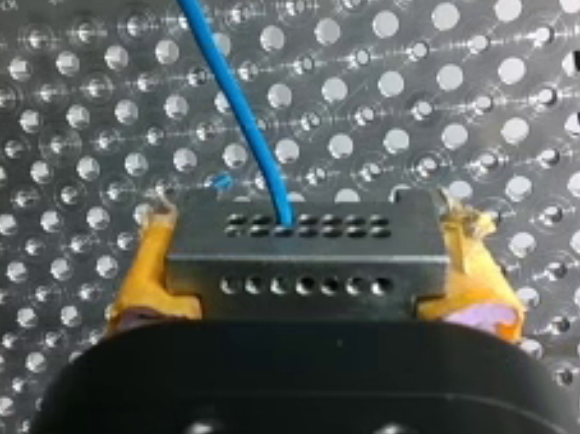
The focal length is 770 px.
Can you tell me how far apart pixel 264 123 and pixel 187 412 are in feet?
0.68

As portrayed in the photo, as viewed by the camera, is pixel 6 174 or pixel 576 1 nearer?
pixel 576 1

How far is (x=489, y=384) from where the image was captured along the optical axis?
8.1cm

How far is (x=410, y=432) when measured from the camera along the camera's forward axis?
7.5 centimetres

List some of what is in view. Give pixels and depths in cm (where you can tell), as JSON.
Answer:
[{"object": "blue cable", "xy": [205, 47]}, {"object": "connector", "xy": [305, 243], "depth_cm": 11.9}]

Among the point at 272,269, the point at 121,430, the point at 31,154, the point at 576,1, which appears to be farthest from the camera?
the point at 31,154

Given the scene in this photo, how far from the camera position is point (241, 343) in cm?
8.7

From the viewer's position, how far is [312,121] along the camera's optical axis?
10.86 inches

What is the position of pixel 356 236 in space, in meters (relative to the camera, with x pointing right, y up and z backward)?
(0.010, -0.003, -0.121)

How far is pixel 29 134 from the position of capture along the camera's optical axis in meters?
0.30

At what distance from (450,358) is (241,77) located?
206mm

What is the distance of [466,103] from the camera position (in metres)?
0.26

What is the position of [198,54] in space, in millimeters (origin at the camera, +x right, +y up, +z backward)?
(-33, 59, -279)

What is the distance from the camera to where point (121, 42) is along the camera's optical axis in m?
0.28

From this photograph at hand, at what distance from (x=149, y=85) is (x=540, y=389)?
0.23m

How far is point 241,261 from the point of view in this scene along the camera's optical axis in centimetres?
11.7

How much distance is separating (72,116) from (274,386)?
239 mm

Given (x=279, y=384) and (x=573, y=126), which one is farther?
(x=573, y=126)
